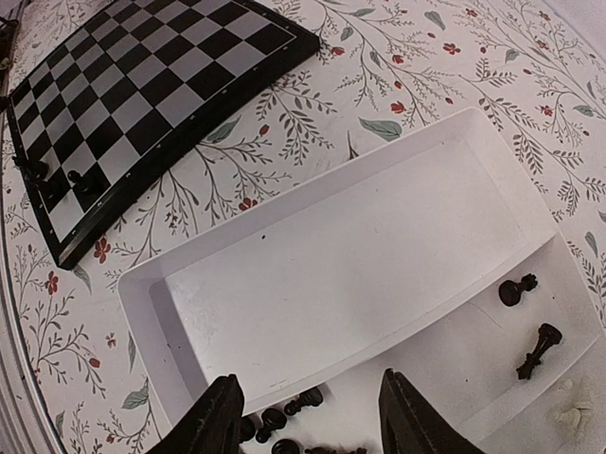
Operator: depth check: the tray located at (398, 236) vs the surface at (127, 90), which is farther
A. the surface at (127, 90)
B. the tray located at (398, 236)
Robot: A. the surface at (127, 90)
Operator: Looking at this photo, what's the depth of the surface at (478, 171)?
A. 10.8 centimetres
B. 15.2 centimetres
C. 21.2 centimetres
D. 29.8 centimetres
Robot: C. 21.2 centimetres
Operator: Depth of the surface at (500, 14) from the viewer?
A. 17.0 centimetres
B. 10.8 centimetres
C. 26.7 centimetres
Robot: C. 26.7 centimetres
Operator: Estimate how far from the lens the surface at (306, 276) is.
A. 20.0 centimetres
B. 9.3 centimetres
Robot: A. 20.0 centimetres
